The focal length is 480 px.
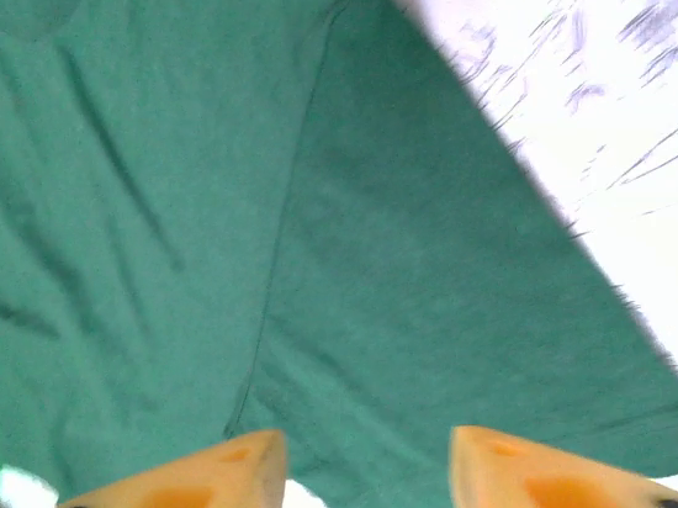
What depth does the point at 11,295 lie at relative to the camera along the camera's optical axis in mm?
418

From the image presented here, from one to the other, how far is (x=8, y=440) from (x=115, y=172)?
478 mm

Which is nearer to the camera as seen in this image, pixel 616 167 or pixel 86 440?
pixel 616 167

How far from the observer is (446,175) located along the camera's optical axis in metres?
0.169

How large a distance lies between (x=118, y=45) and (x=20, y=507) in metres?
0.702

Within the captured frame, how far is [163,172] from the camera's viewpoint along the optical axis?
25.3 centimetres

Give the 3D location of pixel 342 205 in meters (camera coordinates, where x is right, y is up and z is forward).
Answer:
(0.001, 0.020, 0.197)

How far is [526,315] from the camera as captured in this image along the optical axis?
0.170 metres

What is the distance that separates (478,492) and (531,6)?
13.1cm

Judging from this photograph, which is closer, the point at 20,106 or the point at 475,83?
the point at 475,83

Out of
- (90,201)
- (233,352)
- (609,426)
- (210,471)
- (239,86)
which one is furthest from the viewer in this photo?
(90,201)

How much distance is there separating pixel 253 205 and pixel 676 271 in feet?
0.549

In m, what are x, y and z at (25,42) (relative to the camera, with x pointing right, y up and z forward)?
(-0.176, 0.118, 0.279)

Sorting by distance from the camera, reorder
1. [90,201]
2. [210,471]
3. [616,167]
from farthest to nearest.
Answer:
[90,201]
[616,167]
[210,471]

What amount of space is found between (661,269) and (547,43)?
76mm

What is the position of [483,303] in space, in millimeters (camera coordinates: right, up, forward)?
(54, -19, 178)

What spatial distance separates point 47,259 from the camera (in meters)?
0.359

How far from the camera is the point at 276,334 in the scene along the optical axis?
24.5 cm

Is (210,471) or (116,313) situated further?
(116,313)

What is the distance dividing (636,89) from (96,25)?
239 mm

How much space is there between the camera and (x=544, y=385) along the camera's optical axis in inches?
6.89

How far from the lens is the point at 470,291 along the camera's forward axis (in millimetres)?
179

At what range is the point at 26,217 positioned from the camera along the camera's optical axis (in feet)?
1.166
